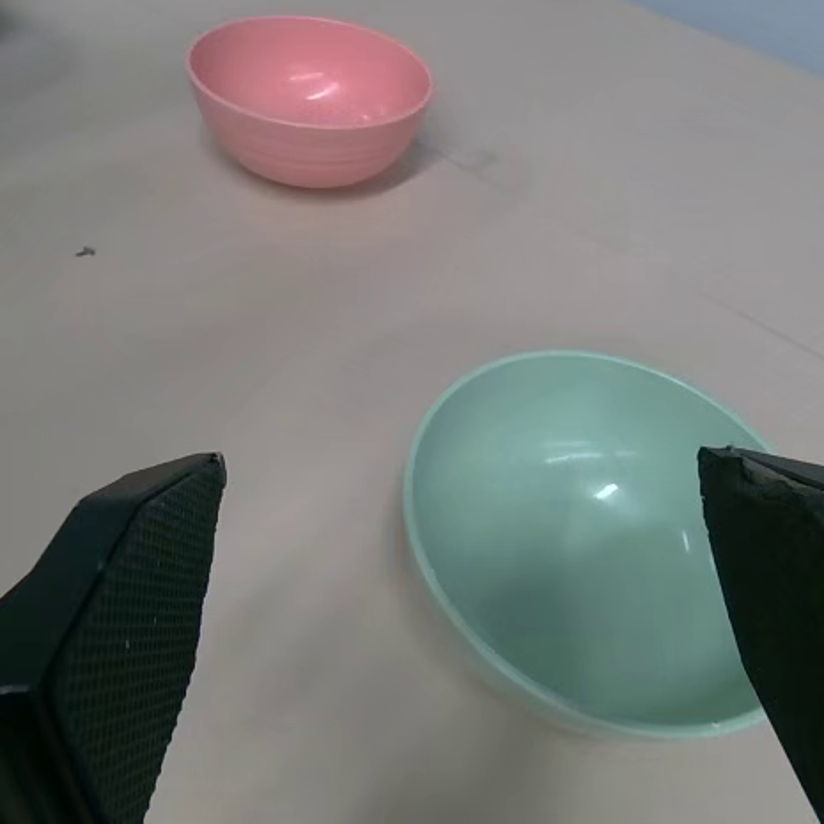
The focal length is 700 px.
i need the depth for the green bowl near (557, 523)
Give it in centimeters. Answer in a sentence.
The range from the camera to the green bowl near (557, 523) is 25.5 cm.
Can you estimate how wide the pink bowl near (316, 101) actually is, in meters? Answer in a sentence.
To fit around the pink bowl near (316, 101), the fingers should spread 0.125 m.
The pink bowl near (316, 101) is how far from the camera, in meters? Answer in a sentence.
From the viewpoint of this photo, the pink bowl near (316, 101) is 0.415 m away.
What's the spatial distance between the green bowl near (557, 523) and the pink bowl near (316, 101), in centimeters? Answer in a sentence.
The estimated distance from the pink bowl near (316, 101) to the green bowl near (557, 523) is 29.4 cm.
